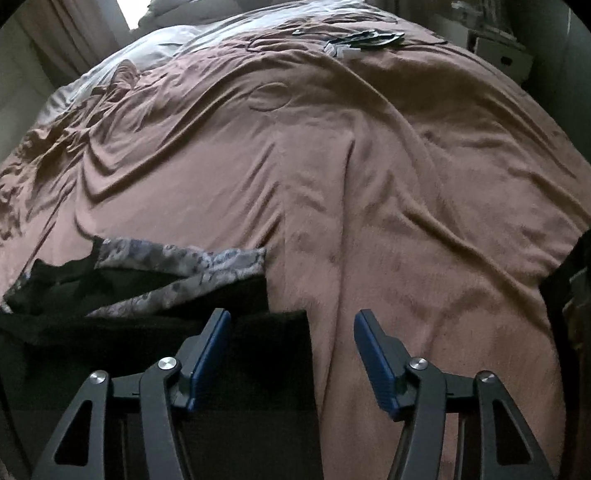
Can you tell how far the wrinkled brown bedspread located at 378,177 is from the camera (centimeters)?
19.3 centimeters or so.

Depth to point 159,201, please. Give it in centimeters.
Roughly 21.9 centimeters.

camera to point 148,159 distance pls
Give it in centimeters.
About 24.9 centimeters from the camera.

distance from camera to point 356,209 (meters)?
0.182 meters or so.

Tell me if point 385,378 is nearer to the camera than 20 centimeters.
yes

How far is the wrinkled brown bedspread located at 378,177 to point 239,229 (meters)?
Just about 0.113 meters.

